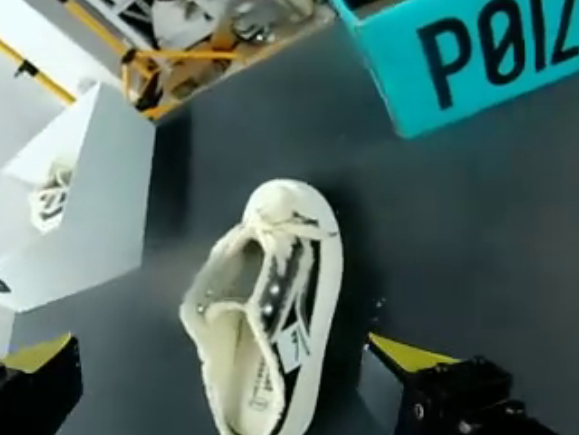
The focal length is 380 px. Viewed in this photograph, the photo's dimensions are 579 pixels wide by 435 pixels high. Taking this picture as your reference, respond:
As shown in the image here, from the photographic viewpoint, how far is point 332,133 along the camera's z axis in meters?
0.445

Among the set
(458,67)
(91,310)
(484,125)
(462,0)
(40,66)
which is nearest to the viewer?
(462,0)

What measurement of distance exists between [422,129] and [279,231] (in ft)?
0.620

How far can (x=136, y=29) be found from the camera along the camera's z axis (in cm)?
216.2

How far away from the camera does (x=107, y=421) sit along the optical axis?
39.6 centimetres

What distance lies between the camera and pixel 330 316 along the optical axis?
0.340 m

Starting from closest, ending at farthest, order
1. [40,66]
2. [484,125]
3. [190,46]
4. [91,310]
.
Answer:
[484,125]
[91,310]
[40,66]
[190,46]

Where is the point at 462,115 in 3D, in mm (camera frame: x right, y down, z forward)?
(184, -103, 362)

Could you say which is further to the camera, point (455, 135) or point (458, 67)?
point (455, 135)

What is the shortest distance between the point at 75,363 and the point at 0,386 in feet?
0.123

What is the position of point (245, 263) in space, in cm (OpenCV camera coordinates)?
(-3.9, 4.1, 33.4)

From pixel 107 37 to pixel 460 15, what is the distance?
7.172 feet

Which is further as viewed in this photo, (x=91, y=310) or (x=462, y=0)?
(x=91, y=310)

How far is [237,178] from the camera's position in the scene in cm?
48.9

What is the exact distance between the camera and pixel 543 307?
10.09 inches

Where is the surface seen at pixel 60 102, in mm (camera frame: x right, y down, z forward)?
(-1186, -614, 1687)

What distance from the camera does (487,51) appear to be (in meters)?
0.294

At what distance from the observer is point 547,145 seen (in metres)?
0.307

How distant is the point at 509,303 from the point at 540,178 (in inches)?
4.70

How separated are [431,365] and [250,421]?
251 mm

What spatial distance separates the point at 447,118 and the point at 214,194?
30.4 centimetres

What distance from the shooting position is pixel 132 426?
376 millimetres

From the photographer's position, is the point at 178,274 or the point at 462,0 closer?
the point at 462,0
